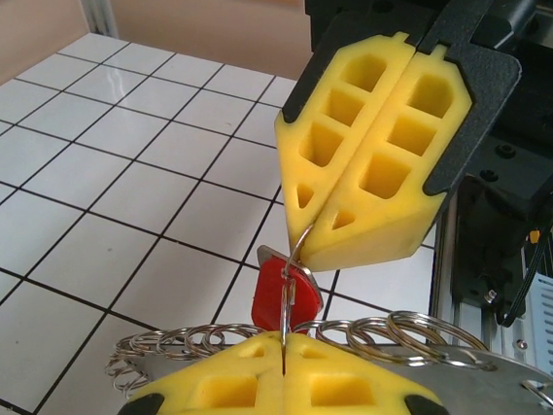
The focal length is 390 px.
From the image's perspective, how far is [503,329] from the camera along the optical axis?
0.378 metres

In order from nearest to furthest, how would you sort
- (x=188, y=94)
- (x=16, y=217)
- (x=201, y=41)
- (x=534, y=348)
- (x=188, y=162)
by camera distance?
(x=534, y=348) → (x=16, y=217) → (x=188, y=162) → (x=188, y=94) → (x=201, y=41)

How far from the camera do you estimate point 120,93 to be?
2.051ft

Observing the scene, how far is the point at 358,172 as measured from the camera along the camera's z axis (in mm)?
101

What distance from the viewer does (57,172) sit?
19.46 inches

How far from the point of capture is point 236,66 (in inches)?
30.40

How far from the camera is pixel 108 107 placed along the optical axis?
0.598m

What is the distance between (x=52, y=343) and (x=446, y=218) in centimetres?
45.0

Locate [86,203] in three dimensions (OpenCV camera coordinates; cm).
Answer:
(-23.0, -0.5, 46.1)

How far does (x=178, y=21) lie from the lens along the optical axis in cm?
75.7

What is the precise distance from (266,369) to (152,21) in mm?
851

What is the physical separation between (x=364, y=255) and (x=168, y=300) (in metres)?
0.313

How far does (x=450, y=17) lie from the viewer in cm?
10.2

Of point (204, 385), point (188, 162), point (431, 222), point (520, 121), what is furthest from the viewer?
point (188, 162)

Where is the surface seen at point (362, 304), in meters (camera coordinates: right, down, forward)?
(0.088, 0.099, 0.390)

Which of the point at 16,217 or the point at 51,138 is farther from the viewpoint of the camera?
the point at 51,138

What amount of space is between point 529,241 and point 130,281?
455 millimetres

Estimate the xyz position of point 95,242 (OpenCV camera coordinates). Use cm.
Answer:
(-20.0, 3.9, 42.3)

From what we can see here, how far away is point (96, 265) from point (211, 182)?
0.560 ft

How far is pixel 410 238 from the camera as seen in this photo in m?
0.106

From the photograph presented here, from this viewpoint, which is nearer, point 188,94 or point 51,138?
point 51,138

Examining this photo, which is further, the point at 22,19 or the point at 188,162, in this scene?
the point at 22,19

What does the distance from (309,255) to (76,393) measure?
314mm
